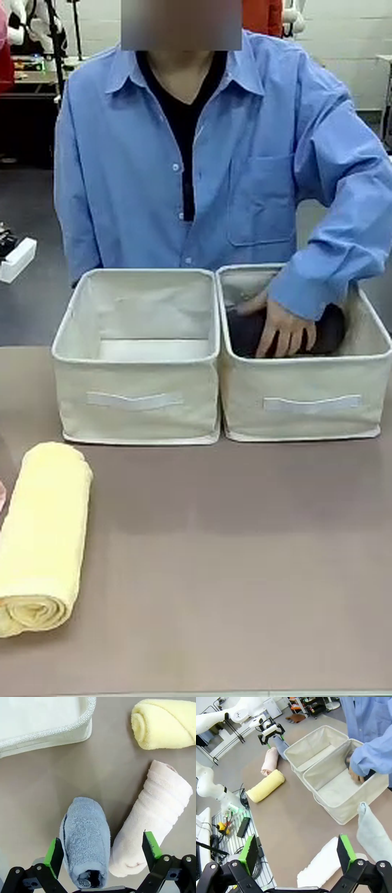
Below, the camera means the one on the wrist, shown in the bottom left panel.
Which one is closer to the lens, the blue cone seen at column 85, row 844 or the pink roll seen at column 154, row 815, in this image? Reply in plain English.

Comparing the blue cone seen at column 85, row 844 and the pink roll seen at column 154, row 815, the smaller distance from the camera belongs to the blue cone.

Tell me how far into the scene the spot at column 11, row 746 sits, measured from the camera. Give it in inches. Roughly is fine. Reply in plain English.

The estimated depth of the spot at column 11, row 746 from the camera is 5 in.

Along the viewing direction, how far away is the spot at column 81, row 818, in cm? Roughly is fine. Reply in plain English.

Relative to the camera, the spot at column 81, row 818 sits at a depth of 17 cm.

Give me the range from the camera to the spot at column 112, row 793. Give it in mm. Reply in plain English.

Looking through the camera, the spot at column 112, row 793 is about 280 mm away.

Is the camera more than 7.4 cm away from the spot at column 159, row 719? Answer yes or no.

yes

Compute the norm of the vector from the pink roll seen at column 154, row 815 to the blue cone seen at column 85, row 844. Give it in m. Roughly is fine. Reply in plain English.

The segment joining the pink roll seen at column 154, row 815 and the blue cone seen at column 85, row 844 has a length of 0.14 m.

